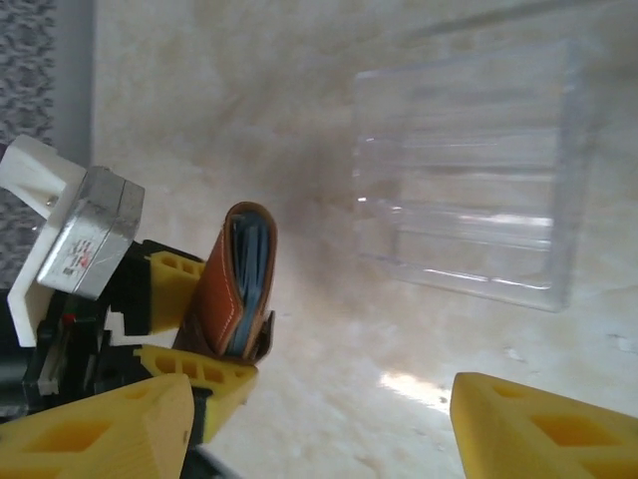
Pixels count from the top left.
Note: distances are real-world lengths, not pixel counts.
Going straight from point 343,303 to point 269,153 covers 15 cm.
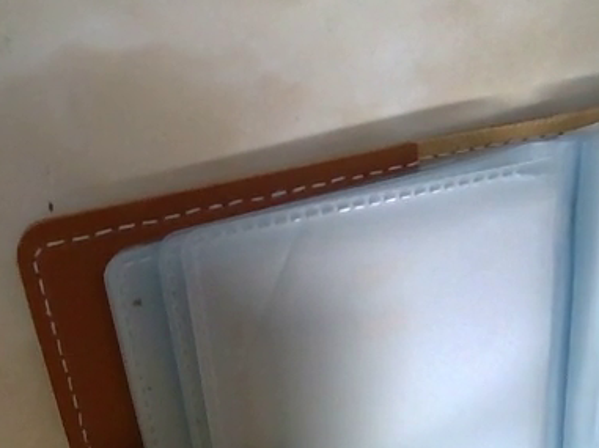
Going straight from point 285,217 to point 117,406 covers 4 cm.
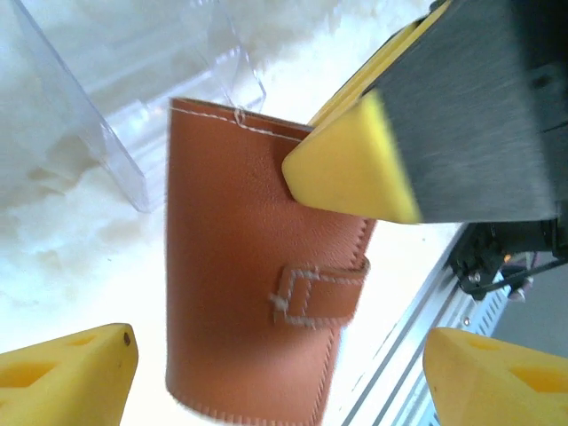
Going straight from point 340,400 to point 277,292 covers 24 cm.
